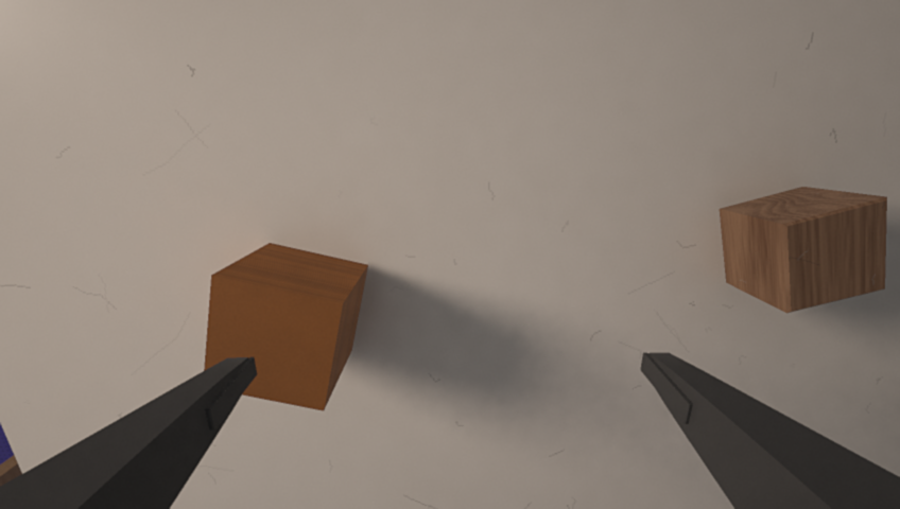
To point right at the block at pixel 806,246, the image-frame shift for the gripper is up.
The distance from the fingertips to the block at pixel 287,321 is 5.7cm.
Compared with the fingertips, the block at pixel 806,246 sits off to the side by 11.6cm to the right.
